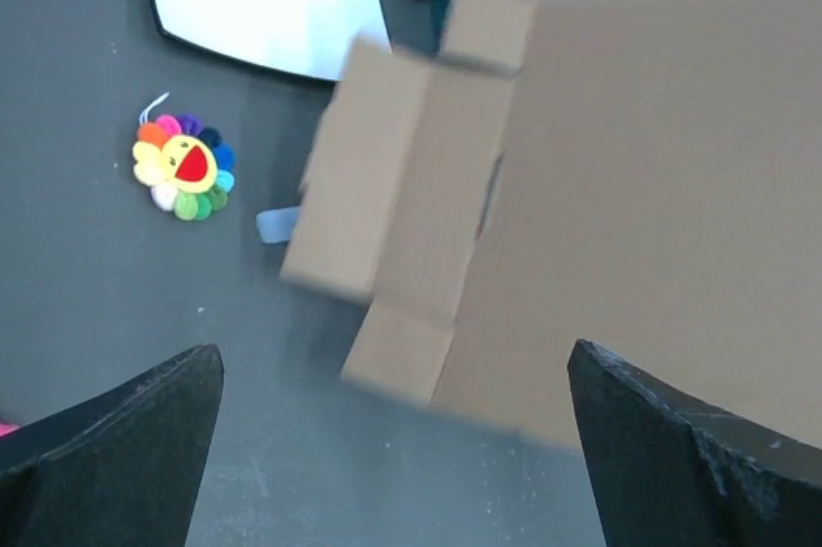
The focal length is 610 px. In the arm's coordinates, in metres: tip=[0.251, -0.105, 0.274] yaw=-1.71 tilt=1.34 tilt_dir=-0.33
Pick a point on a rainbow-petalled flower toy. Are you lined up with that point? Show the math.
Rainbow-petalled flower toy: pixel (185, 162)
Where the gripper would land if it went straight down: (123, 457)
Error right in the picture ≈ 0.002 m
Error up in the picture ≈ 0.184 m
Picture right, in the arm's axes = (cos(yaw), sin(yaw)) = (cos(-1.71), sin(-1.71)) = (-0.139, -0.990)
Picture up, in the arm's axes = (-sin(yaw), cos(yaw)) = (0.990, -0.139)
Move = error right * picture right + error up * picture up = 0.002 * (-0.139, -0.990) + 0.184 * (0.990, -0.139) = (0.182, -0.028) m
New position = tip + move = (0.251, -0.105) + (0.182, -0.028) = (0.433, -0.133) m
Distance to move = sqrt(0.182^2 + (-0.028)^2) = 0.184 m
Lined up (within 0.02 m)? 0.184 >= 0.02, so no
